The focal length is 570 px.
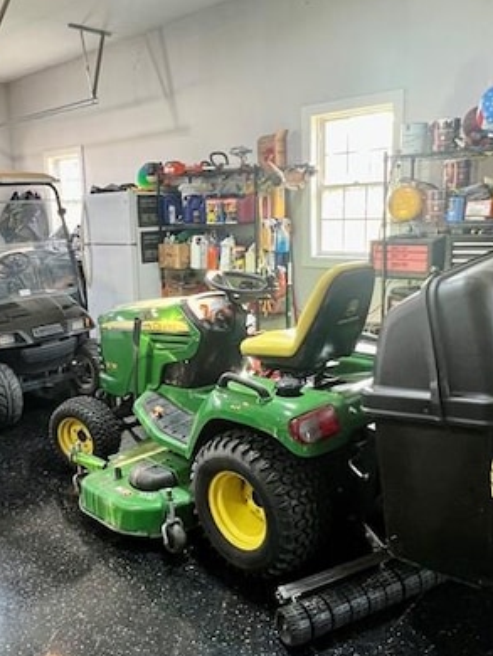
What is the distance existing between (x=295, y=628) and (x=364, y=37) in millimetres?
4384

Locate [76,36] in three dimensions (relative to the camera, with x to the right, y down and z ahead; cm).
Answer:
(-195, -330, 633)

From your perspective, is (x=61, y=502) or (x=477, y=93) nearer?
(x=61, y=502)

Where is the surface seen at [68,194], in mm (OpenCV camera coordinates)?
(-2614, -1933, 8044)

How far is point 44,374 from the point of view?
173 inches

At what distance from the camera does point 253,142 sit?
555 centimetres

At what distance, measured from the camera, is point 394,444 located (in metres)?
1.85

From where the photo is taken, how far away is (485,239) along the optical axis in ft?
12.8

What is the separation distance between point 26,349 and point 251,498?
8.42 ft

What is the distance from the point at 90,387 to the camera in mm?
4021

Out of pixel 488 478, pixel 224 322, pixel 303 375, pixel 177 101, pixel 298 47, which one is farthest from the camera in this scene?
pixel 177 101

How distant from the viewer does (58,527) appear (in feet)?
9.18

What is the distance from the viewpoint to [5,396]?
3.90 m

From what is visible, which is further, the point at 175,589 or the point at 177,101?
the point at 177,101

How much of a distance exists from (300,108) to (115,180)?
2.88 m

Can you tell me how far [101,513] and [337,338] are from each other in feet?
4.51

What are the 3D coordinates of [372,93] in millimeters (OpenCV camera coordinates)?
(984, -1884, 4699)

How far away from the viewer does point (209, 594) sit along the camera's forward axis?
90.2 inches

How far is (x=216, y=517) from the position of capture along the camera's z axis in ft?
8.05

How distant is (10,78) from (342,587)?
8.60 metres

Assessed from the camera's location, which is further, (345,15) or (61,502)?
(345,15)

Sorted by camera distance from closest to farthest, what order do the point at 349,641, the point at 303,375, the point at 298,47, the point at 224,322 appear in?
1. the point at 349,641
2. the point at 303,375
3. the point at 224,322
4. the point at 298,47

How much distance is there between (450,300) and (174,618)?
154 centimetres
